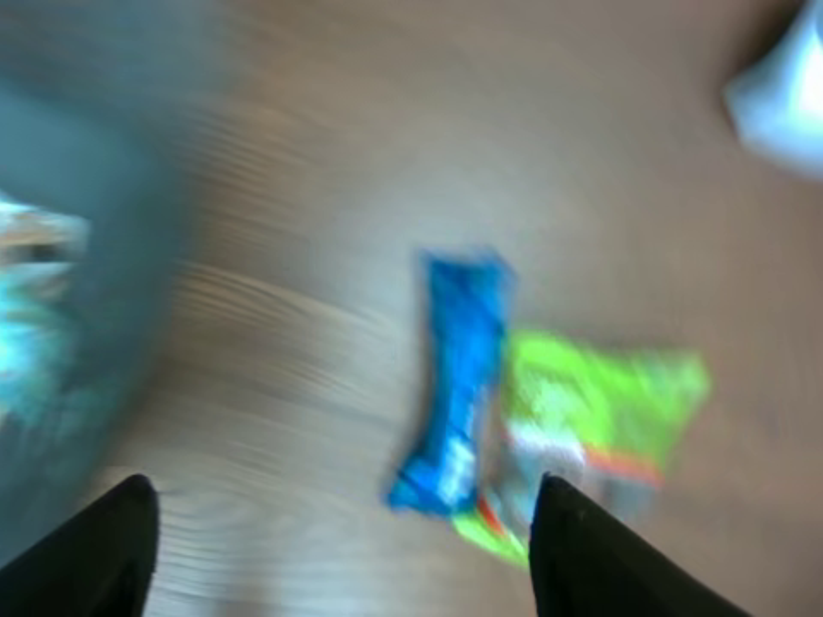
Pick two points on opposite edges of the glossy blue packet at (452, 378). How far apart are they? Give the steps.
Actual span: about 19.2 cm
Edges: (431, 512), (473, 257)
Span in pixels = sqrt((473 - 431)^2 + (512 - 257)^2) = 258 px
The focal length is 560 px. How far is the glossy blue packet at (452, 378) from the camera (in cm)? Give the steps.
Distance = focal length * actual span / span in pixels = 560 * 19.2 / 258 = 41.7 cm
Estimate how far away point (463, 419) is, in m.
0.39
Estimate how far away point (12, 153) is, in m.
0.38
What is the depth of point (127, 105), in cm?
39.4
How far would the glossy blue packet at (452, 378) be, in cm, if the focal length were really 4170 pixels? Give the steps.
Distance = focal length * actual span / span in pixels = 4170 * 19.2 / 258 = 310.3 cm
